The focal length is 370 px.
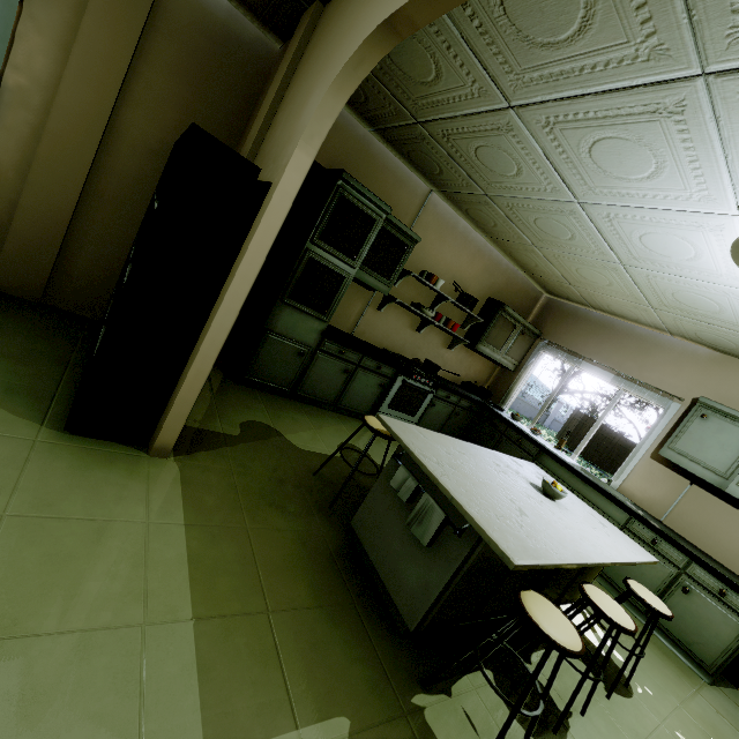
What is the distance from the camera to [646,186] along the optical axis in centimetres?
224

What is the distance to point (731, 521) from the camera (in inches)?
146

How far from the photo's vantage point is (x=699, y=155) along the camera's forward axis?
182 cm

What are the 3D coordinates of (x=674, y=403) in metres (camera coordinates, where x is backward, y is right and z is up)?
(-4.34, 3.58, -0.40)

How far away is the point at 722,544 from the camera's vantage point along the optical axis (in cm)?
371

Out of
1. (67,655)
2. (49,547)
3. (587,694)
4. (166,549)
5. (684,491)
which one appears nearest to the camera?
(67,655)

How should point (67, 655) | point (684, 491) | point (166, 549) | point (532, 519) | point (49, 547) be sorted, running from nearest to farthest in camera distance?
point (67, 655)
point (49, 547)
point (166, 549)
point (532, 519)
point (684, 491)

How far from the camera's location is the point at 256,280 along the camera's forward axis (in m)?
3.84

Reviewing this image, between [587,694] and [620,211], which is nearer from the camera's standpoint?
[587,694]

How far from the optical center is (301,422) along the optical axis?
3.68 meters

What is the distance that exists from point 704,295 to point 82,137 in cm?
511

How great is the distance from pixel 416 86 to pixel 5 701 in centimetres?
350

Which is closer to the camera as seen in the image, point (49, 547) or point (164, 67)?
point (49, 547)

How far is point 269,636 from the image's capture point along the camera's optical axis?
5.07 ft

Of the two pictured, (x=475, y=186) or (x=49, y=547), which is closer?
(x=49, y=547)

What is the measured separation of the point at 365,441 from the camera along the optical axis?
4094mm

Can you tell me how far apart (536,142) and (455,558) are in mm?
2573

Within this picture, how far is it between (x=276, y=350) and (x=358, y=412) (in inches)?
54.3

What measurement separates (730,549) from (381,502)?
154 inches

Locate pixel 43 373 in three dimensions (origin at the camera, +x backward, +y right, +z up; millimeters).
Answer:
(-2299, -2029, -25)

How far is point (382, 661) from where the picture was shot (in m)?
1.72

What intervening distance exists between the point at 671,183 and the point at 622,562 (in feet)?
7.33

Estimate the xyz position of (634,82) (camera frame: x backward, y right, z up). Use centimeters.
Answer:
(-164, 118, 127)
